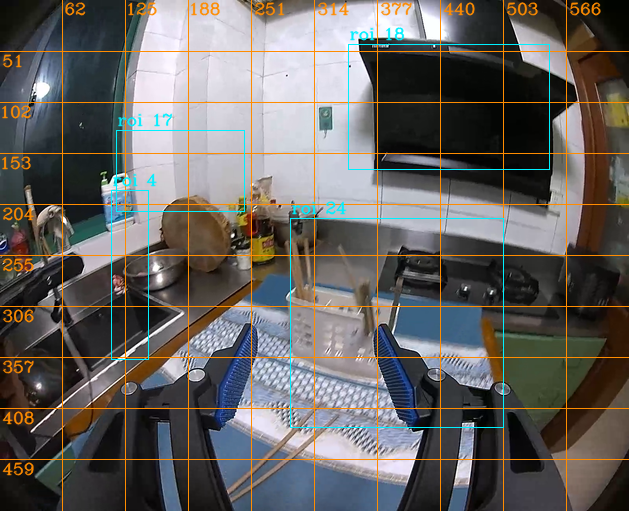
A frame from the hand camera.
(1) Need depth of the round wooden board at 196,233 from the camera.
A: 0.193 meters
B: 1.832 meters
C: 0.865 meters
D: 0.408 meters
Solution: C
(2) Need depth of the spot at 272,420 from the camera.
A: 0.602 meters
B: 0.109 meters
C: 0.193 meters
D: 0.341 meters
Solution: D
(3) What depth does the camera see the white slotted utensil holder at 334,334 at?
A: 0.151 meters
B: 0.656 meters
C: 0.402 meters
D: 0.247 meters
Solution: C
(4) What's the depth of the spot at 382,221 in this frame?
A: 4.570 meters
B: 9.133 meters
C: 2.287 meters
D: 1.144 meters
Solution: D
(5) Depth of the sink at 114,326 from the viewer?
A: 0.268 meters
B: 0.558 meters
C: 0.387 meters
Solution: B
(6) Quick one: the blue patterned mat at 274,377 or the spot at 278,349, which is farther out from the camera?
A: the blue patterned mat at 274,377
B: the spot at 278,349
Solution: B
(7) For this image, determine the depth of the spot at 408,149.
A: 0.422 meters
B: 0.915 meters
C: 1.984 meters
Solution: B
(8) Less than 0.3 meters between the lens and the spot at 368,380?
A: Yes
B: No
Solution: B
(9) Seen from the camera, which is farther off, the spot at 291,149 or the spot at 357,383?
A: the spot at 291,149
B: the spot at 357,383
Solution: A
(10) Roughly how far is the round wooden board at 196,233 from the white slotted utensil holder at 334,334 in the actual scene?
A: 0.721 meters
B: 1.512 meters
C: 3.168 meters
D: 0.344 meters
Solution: A
